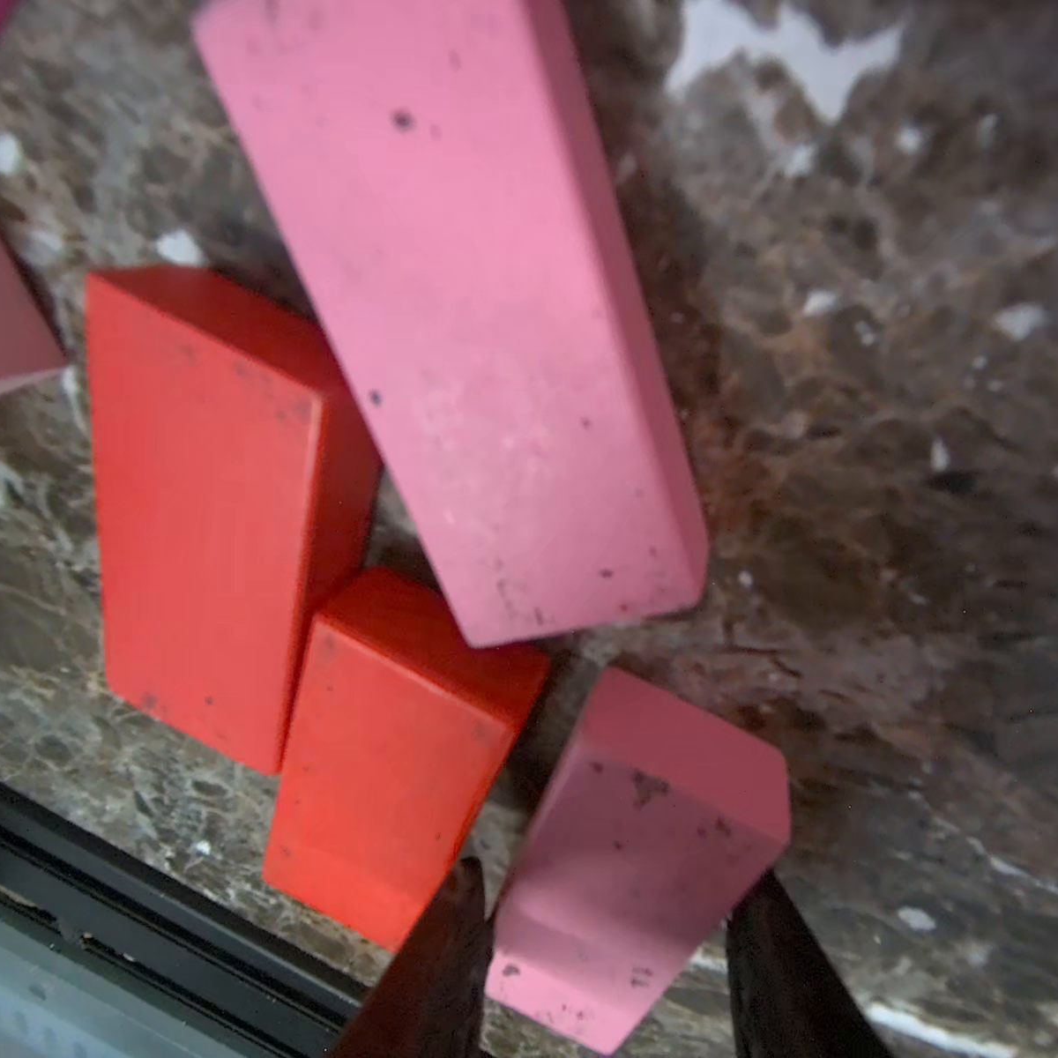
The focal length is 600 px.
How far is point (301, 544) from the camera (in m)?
0.070
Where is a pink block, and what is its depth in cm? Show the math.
Position in the image: (661, 821)
Opposite edges: (532, 824), (723, 916)
Size in the image = sqrt((723 - 532)^2 + (916 - 824)^2) = 212 px
True size: about 2.8 cm
Depth = focal length * true size / size in the image = 600 * 2.8 / 212 = 7.9 cm
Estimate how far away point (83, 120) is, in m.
0.071
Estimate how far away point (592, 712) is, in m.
0.076
